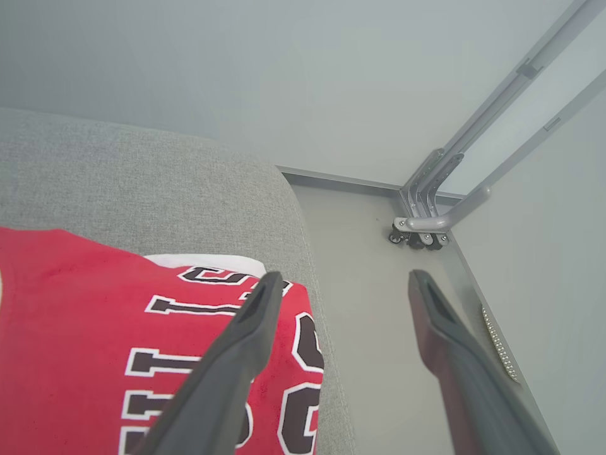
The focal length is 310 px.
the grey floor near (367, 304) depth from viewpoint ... 735 mm
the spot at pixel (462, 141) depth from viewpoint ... 745 mm
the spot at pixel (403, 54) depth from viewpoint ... 575 mm
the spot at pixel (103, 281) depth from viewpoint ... 173 mm
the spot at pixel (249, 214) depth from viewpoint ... 306 mm
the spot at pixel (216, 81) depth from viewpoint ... 578 mm
